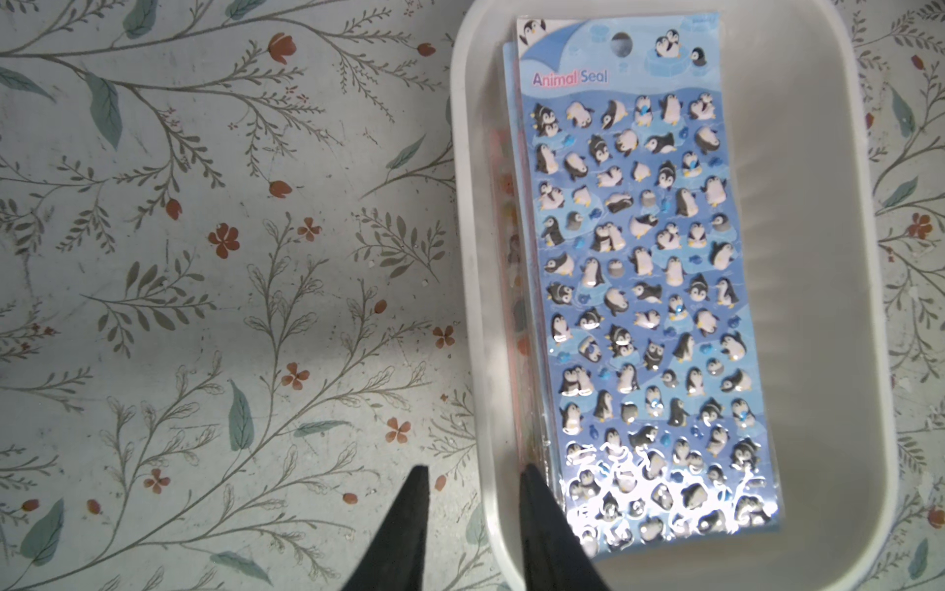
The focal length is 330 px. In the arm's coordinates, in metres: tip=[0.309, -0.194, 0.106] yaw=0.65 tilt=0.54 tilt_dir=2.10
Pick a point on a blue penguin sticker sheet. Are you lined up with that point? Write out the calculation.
Blue penguin sticker sheet: pixel (641, 312)
Where the gripper would land: (461, 403)
Error right in the picture ≈ 0.077 m
Error up in the picture ≈ 0.046 m
Picture right, in the arm's axes = (cos(yaw), sin(yaw)) = (cos(0.65), sin(0.65)) = (0.796, 0.605)
Picture up, in the arm's axes = (-sin(yaw), cos(yaw)) = (-0.605, 0.796)
Move = error right · picture right + error up · picture up = 0.077 · (0.796, 0.605) + 0.046 · (-0.605, 0.796) = (0.033, 0.083) m
Goal = tip + move = (0.309, -0.194) + (0.033, 0.083) = (0.342, -0.111) m
Length of the move = √(0.033² + 0.083²) = 0.089 m
Lined up (within 0.02 m)? 0.089 ≥ 0.02, so no
